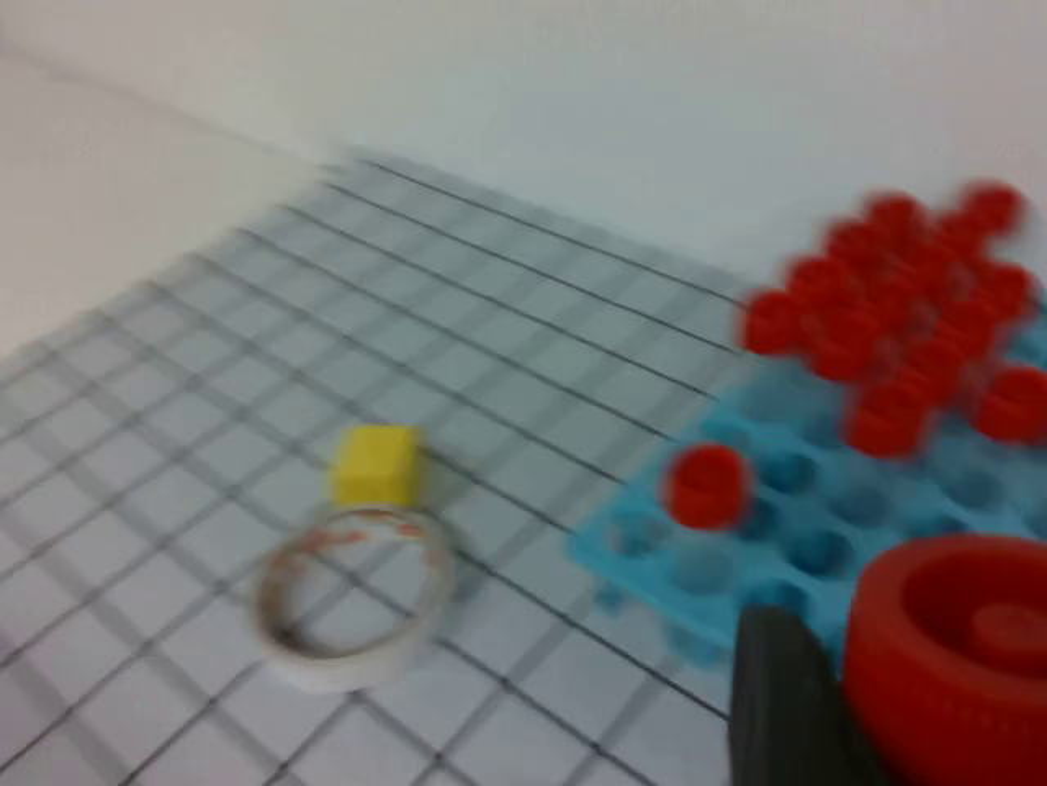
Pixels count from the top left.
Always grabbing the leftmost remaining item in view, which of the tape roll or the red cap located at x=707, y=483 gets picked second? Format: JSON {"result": "the red cap"}
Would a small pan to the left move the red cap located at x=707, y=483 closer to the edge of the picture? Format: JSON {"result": "yes"}
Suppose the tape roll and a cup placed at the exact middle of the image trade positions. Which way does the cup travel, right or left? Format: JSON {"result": "left"}
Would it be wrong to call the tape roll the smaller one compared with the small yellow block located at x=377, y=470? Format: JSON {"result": "yes"}
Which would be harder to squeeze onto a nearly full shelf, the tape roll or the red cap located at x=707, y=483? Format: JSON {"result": "the tape roll"}
